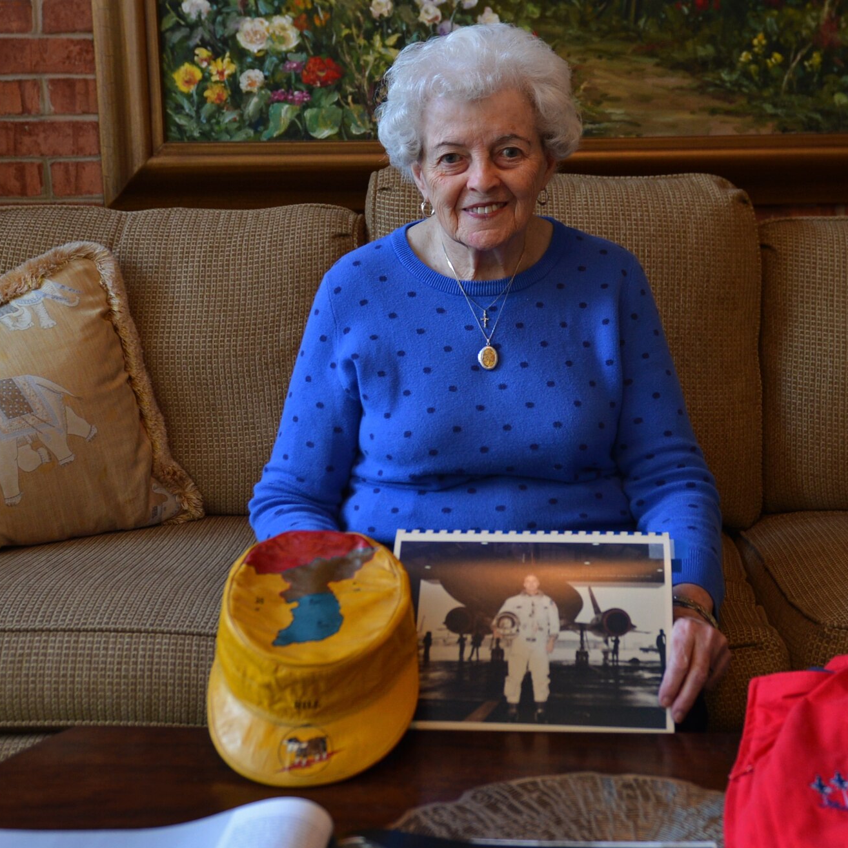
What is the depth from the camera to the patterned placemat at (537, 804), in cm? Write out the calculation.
Edges: (403, 814), (723, 822)
Physical span across the line of sight: about 27.8 cm
Apparent span = sqrt((723 - 403)^2 + (822 - 814)^2) = 320 px
Focal length: about 1000 px
Depth = focal length * physical span / apparent span = 1000 * 27.8 / 320 = 86.9 cm
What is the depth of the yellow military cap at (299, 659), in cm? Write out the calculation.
Edges: (312, 530), (312, 786)
Physical span across the line of sight: about 24.4 cm
Apparent span = 786 - 530 = 256 px
Depth = focal length * physical span / apparent span = 1000 * 24.4 / 256 = 95.3 cm
